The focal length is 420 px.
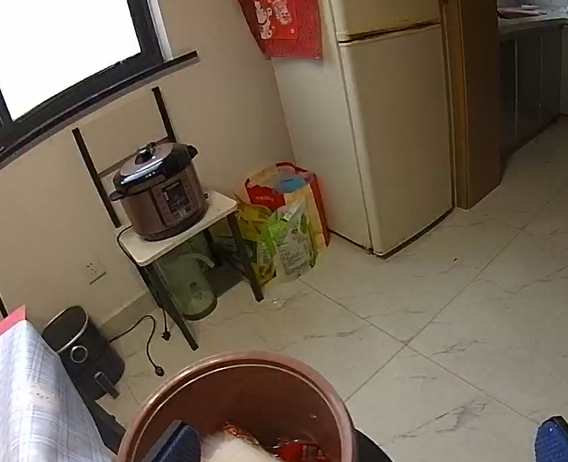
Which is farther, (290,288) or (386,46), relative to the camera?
(290,288)

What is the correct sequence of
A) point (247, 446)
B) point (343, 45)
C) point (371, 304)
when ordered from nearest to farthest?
point (247, 446)
point (343, 45)
point (371, 304)

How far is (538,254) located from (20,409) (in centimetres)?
162.2

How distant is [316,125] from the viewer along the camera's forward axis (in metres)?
1.501

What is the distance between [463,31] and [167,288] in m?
1.420

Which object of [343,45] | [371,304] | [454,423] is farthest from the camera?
[371,304]

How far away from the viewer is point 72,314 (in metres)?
1.440

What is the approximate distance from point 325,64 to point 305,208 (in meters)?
0.566

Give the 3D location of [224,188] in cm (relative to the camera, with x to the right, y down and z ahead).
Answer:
(-25.4, -18.4, 176.7)

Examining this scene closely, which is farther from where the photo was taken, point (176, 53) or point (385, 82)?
point (176, 53)

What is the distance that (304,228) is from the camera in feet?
5.324

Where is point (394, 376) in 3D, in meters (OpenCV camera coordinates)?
(0.315, 0.419, 1.126)

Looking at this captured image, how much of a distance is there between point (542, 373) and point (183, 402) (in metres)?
1.019

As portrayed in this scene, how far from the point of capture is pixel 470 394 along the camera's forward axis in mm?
992

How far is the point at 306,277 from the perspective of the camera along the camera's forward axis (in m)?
1.620

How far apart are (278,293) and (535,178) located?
1.389 meters

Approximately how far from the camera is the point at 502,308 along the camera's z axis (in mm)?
1216

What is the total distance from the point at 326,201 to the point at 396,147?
0.411 m

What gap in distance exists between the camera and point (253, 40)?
63.61 inches

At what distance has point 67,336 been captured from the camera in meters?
1.343

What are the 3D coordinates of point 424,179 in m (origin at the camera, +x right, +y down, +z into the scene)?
(0.537, -0.210, 1.553)

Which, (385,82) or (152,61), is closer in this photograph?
(385,82)

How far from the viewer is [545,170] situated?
6.141ft
